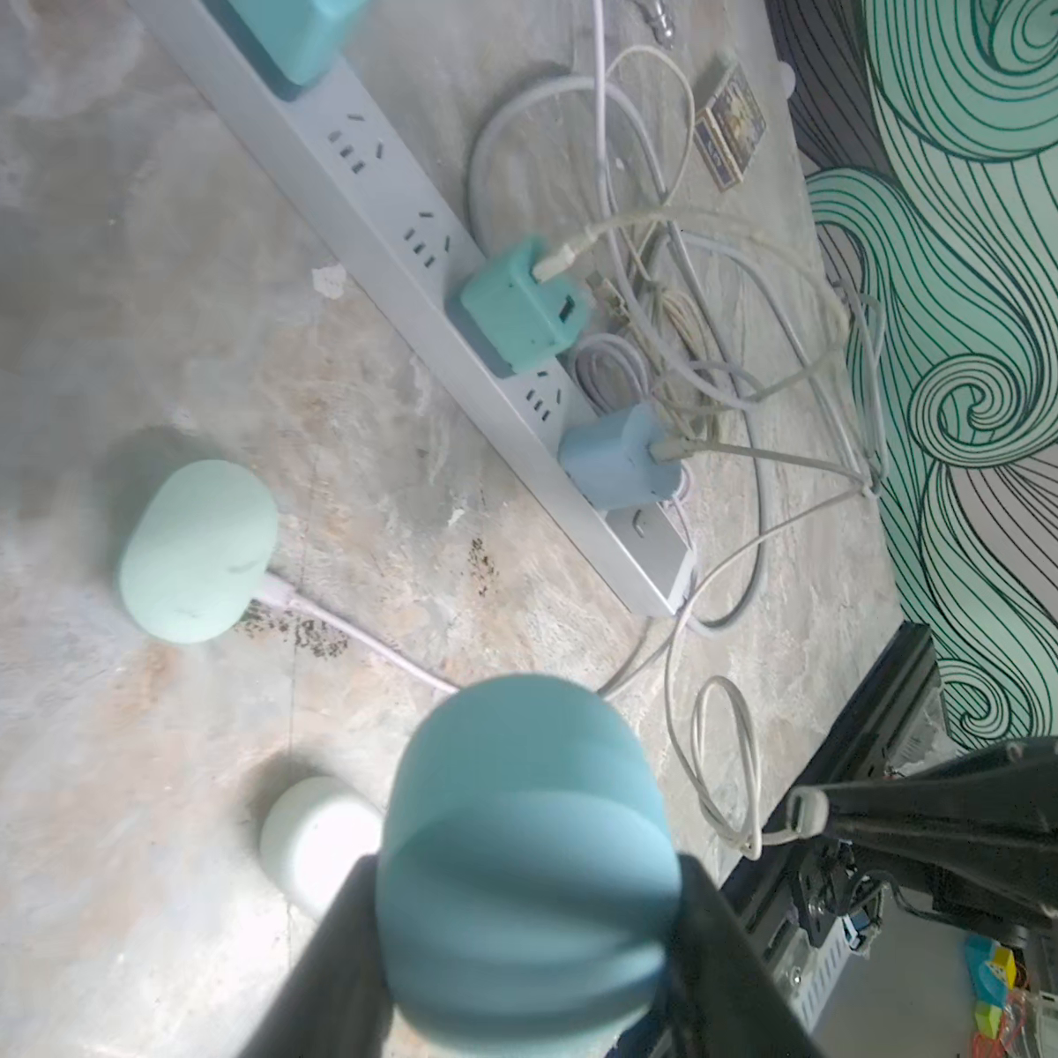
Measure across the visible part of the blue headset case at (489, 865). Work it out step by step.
Real span: about 3.9 cm
Opposite edges: (377, 865), (679, 865)
Span in the image = 679 - 377 = 302 px
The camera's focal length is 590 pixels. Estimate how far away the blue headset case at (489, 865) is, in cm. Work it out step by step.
Distance from the camera = focal length * real span / span in the image = 590 * 3.9 / 302 = 7.6 cm
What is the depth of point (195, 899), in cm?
21.0
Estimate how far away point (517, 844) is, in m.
0.074
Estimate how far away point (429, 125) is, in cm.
30.5
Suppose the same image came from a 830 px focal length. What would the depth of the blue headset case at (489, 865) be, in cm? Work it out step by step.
Distance from the camera = focal length * real span / span in the image = 830 * 3.9 / 302 = 10.7 cm
